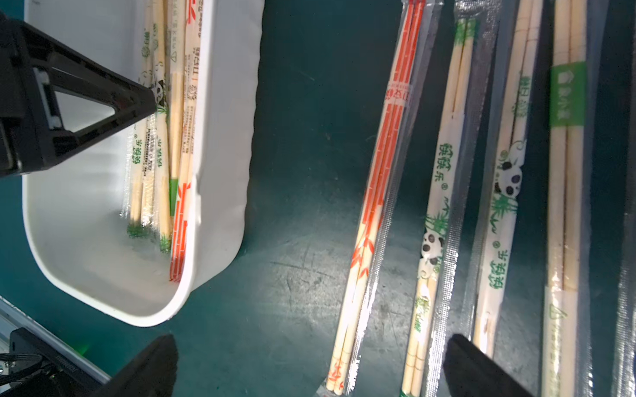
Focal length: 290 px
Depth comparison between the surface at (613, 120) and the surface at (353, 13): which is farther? surface at (353, 13)
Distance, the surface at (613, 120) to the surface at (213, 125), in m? 0.190
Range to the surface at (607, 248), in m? 0.144
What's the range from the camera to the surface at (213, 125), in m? 0.150
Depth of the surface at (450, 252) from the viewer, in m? 0.166
